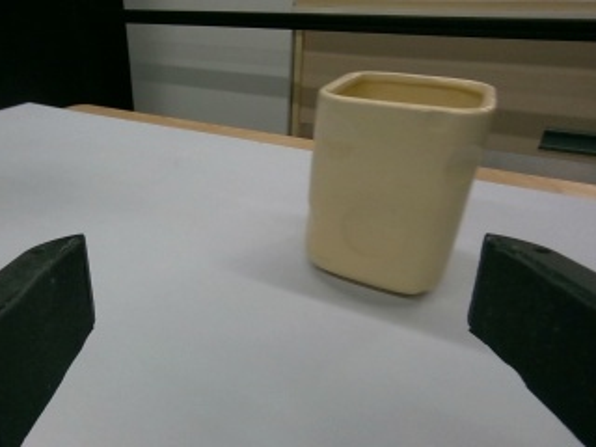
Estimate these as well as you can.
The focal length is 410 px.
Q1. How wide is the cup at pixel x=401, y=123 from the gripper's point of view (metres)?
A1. 0.077 meters.

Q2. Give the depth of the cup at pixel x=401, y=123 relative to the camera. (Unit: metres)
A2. 0.185 meters.

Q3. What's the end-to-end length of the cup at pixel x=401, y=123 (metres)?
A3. 0.131 meters.

